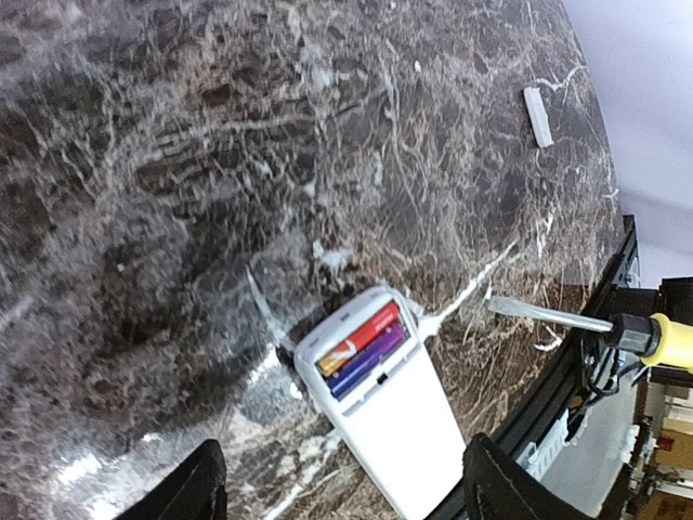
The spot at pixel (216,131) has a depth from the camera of 12.8cm.
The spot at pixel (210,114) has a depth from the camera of 12.6cm.
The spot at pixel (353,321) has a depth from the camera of 14.6cm.
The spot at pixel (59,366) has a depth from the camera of 9.8cm.
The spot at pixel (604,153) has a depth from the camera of 36.5cm.
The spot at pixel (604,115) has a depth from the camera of 39.6cm.
